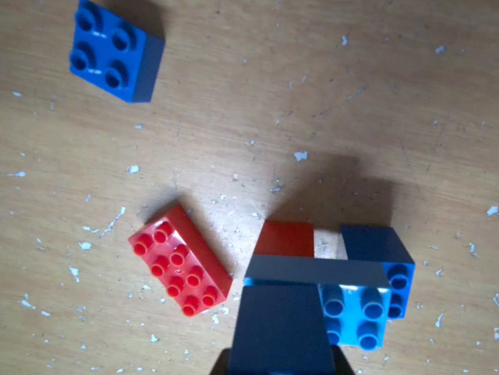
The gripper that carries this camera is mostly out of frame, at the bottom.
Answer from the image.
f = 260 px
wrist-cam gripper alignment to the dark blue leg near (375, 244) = 2 inches right, 0 inches up
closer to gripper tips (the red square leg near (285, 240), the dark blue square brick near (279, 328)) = the dark blue square brick
